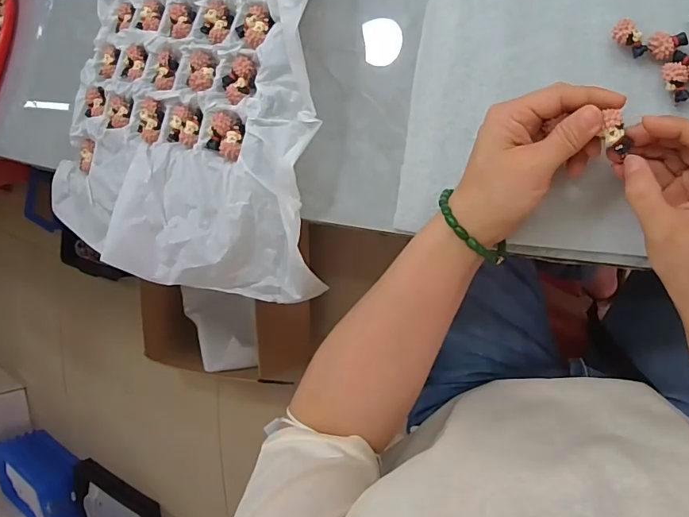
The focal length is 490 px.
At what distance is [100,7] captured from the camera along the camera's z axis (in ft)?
1.40

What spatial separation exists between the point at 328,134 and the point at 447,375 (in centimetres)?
27.2

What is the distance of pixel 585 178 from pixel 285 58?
237 millimetres

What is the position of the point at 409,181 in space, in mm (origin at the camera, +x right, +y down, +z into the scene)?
(46, -54, 341)

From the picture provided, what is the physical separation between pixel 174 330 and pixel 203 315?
11.1cm

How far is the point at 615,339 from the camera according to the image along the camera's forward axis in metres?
0.47

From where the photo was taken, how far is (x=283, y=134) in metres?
0.35

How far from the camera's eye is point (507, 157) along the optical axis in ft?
0.83

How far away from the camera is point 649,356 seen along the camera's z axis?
42.3cm

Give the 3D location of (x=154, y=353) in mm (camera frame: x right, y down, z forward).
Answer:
(-491, 242, 1150)

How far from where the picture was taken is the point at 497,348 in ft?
1.57

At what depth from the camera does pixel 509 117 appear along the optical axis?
0.26 metres

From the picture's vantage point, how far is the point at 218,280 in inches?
14.97

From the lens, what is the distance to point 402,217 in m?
0.34

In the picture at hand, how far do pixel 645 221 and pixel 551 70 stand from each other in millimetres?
138

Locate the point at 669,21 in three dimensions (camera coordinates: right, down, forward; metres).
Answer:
(0.223, -0.169, 0.259)
